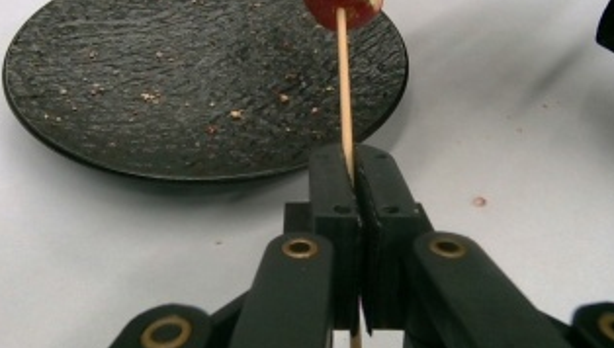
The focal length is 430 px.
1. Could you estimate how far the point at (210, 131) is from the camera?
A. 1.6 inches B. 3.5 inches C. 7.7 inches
C
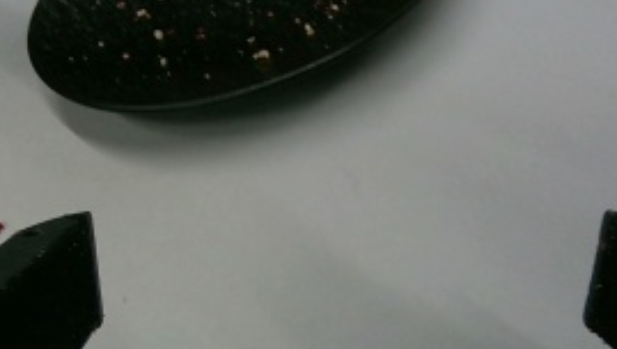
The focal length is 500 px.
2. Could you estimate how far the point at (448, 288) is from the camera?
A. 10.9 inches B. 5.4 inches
B
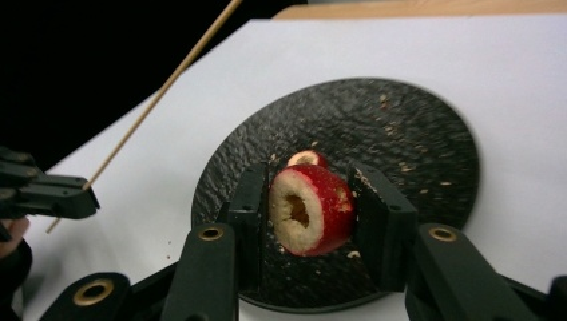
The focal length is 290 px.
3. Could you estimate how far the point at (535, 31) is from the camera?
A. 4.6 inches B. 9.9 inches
B
